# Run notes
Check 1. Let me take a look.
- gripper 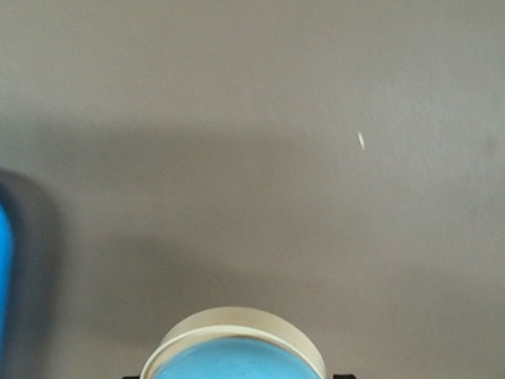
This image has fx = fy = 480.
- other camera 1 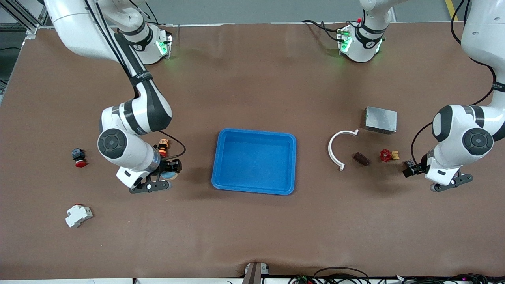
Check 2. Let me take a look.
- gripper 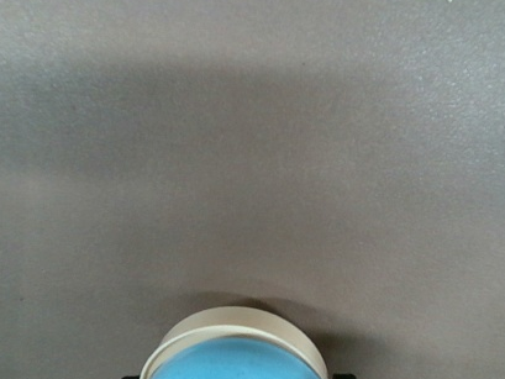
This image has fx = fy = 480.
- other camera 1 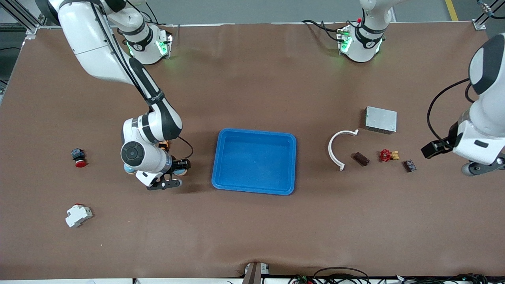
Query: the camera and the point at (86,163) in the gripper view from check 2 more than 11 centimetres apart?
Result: yes
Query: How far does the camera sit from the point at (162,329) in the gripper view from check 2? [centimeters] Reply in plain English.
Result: Its depth is about 16.3 centimetres.
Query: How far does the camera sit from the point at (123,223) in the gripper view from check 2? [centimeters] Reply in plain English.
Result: It's about 15.8 centimetres away.
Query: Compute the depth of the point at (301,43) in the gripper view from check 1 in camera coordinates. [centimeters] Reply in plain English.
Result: The camera is 25.9 centimetres from the point at (301,43) in the gripper view from check 1.
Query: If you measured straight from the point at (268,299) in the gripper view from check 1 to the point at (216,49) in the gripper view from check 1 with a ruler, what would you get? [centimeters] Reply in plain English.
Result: 14.3 centimetres or so.
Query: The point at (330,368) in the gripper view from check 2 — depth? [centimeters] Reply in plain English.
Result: It's about 15.8 centimetres away.
